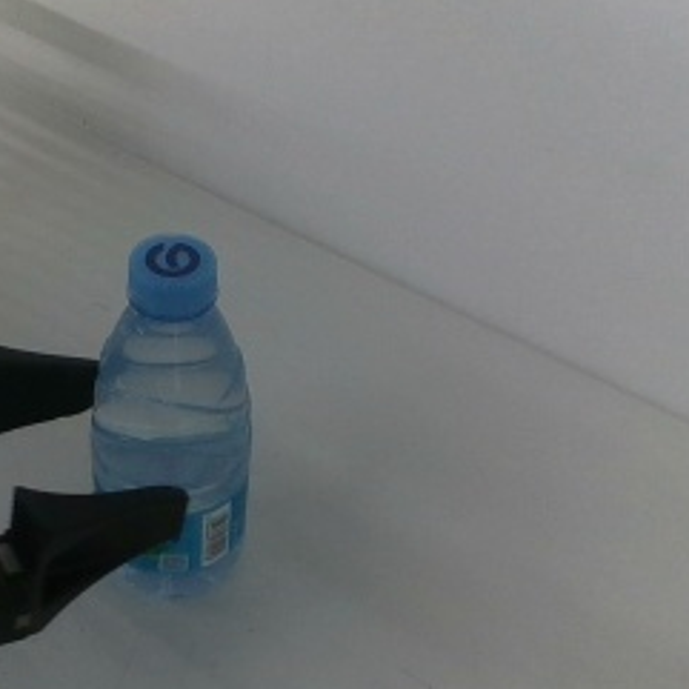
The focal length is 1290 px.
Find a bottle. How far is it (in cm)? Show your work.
Position in the image: (175, 415)
Endpoints: (92, 414), (250, 414)
Span in pixels = 250 - 92 = 158 px
Physical span: about 6.0 cm
Depth = focal length * physical span / span in pixels = 1290 * 6.0 / 158 = 49.0 cm
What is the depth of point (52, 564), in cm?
43.3
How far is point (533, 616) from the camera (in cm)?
57.3
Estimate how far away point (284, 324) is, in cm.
70.2
